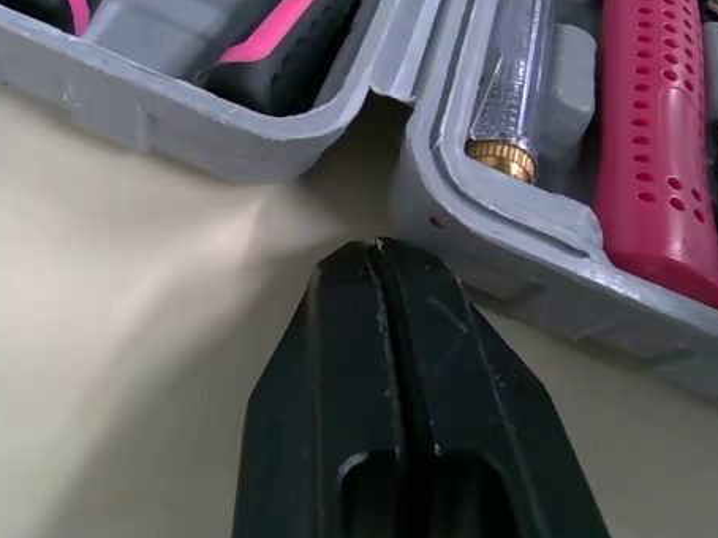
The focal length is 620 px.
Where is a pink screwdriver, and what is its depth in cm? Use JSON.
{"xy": [653, 208], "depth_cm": 9.8}
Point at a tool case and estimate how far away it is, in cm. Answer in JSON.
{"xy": [524, 242], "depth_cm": 8.5}
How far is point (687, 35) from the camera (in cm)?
12.4
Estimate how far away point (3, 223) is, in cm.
8.9
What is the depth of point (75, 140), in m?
0.097
